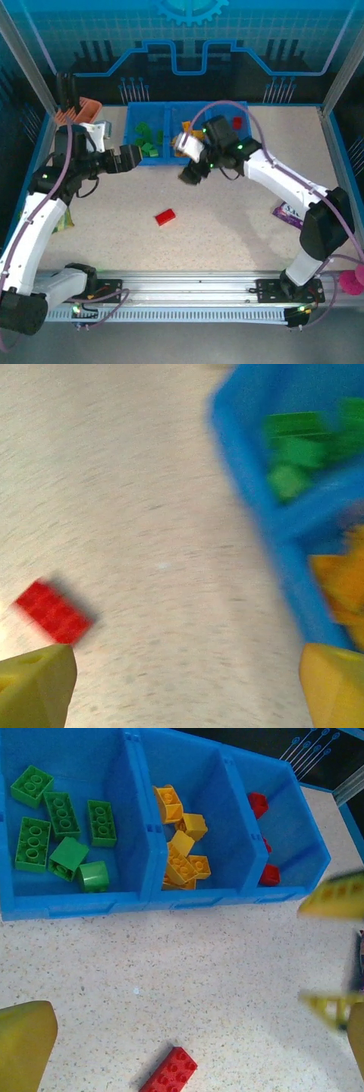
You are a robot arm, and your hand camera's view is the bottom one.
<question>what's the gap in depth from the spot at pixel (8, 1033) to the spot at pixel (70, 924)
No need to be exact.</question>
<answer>11 in</answer>
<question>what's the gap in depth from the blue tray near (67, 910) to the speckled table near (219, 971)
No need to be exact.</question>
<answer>4 in</answer>
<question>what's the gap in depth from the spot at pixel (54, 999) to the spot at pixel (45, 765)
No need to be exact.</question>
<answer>3 in</answer>
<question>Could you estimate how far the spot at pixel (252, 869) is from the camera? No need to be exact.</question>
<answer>16 in</answer>
